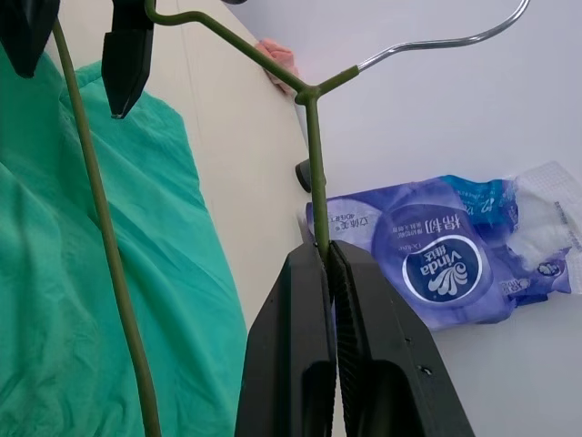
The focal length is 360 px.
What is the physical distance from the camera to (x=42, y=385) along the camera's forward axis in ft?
0.576

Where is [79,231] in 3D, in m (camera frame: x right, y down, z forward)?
(-0.134, 0.008, 0.232)

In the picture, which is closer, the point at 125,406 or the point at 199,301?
the point at 125,406

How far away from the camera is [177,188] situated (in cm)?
34.4

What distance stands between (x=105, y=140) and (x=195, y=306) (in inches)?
6.03

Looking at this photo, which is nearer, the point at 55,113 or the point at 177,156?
the point at 55,113

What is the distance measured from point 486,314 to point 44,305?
1.709 ft

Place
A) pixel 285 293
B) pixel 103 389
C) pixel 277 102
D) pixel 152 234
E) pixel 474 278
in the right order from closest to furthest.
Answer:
pixel 285 293
pixel 103 389
pixel 152 234
pixel 474 278
pixel 277 102

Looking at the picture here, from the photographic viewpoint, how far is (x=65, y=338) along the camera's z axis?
0.190 meters

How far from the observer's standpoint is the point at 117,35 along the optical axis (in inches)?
8.01

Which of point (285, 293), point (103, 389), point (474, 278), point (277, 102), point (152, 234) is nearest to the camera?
point (285, 293)

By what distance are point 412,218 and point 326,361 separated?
520 millimetres

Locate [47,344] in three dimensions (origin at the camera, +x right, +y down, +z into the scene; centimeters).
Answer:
(-12.1, 6.4, 18.1)

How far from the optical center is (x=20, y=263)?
0.606 feet

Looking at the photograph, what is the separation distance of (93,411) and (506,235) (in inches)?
23.14

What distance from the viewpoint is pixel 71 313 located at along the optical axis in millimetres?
199

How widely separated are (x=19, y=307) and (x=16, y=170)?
8.6cm

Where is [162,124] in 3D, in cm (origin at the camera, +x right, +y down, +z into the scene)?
(-12.7, -9.7, 36.6)

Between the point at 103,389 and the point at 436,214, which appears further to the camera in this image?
the point at 436,214

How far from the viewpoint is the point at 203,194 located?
39.7 centimetres

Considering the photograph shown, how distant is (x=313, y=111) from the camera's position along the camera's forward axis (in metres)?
0.106

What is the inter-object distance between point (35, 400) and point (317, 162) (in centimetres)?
18.1

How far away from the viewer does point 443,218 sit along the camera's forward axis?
538 millimetres
